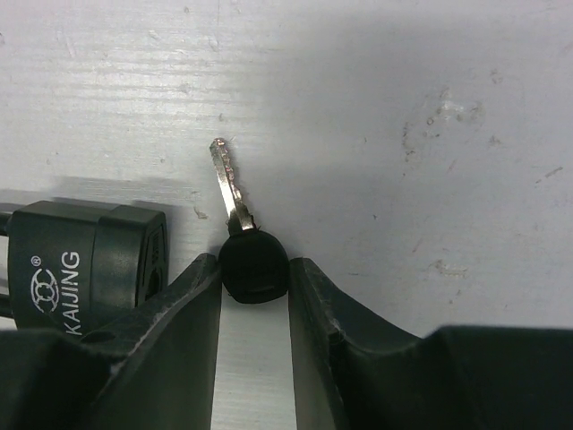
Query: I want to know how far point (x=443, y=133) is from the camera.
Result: approx. 13.8 cm
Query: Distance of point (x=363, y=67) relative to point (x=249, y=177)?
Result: approx. 5.4 cm
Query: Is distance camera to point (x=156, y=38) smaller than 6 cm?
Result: no
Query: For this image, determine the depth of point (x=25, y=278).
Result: approx. 12.3 cm
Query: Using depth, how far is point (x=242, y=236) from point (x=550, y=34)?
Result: approx. 12.1 cm
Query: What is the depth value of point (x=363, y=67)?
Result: approx. 13.1 cm
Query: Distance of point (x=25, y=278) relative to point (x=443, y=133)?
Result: approx. 15.0 cm
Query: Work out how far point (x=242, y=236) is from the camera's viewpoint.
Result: approx. 14.0 cm
